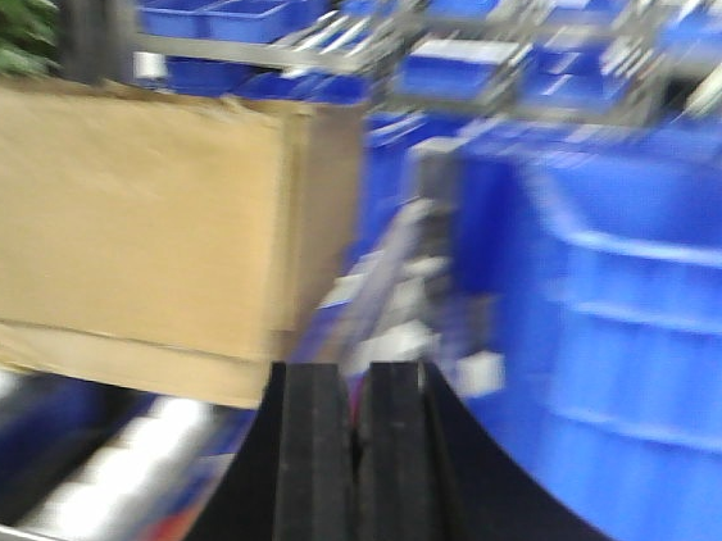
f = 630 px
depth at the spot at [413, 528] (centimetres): 8.1
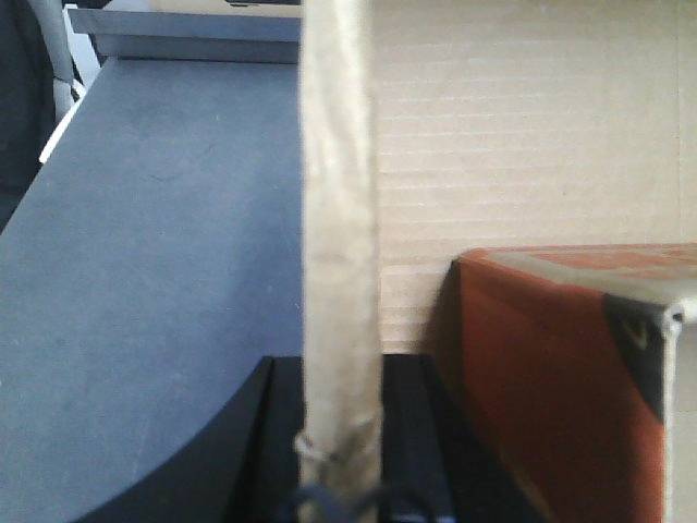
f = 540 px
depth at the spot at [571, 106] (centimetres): 24.8
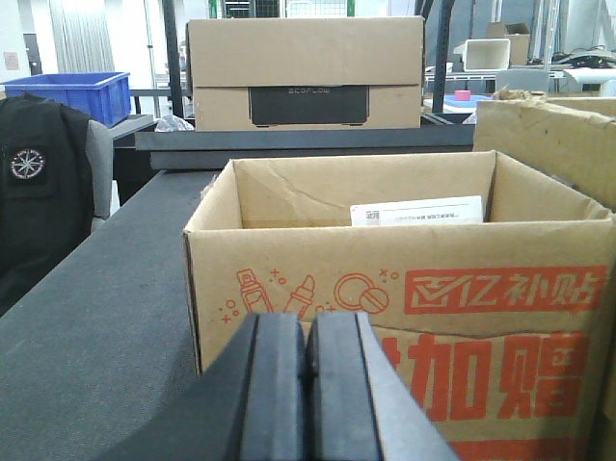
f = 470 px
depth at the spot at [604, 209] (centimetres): 25.1
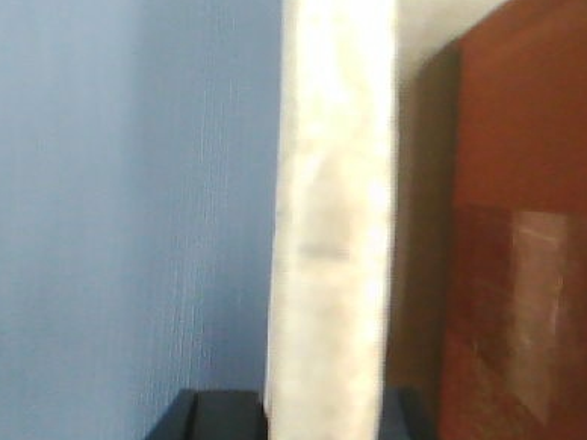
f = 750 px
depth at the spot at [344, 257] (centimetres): 7.8
